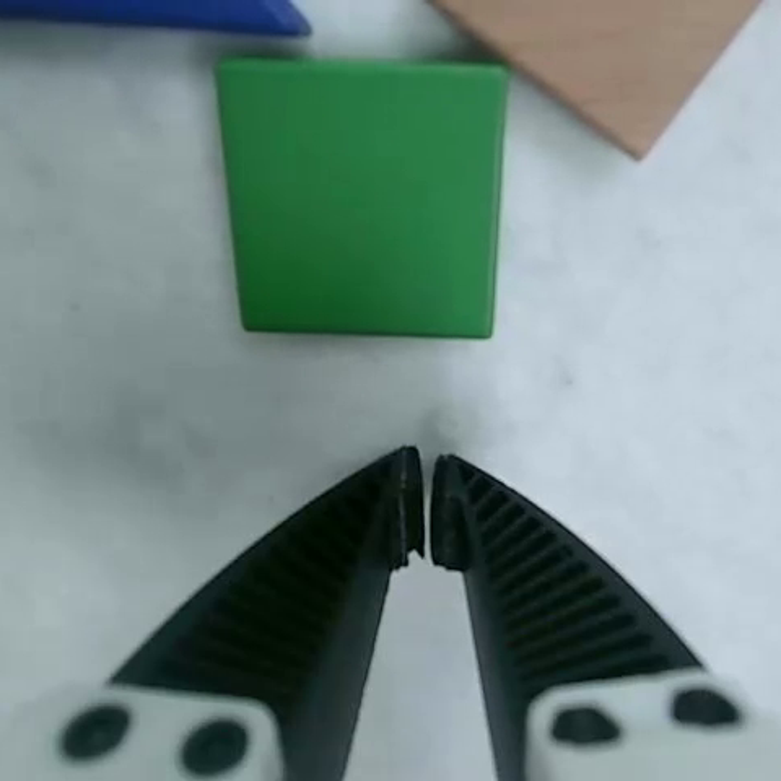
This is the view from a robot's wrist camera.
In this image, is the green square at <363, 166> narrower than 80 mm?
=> yes
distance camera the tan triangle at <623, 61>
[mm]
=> Roughly 89 mm from the viewpoint.
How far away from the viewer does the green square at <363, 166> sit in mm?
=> Estimated at 95 mm.
